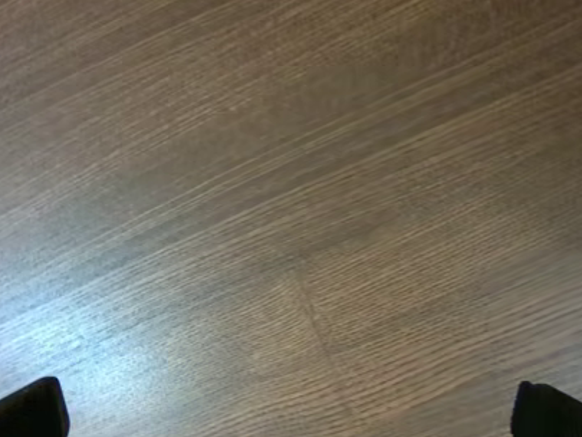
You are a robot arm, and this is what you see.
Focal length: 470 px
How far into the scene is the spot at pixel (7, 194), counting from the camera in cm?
31.8
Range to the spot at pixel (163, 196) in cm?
29.9
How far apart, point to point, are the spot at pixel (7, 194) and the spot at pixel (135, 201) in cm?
9.3
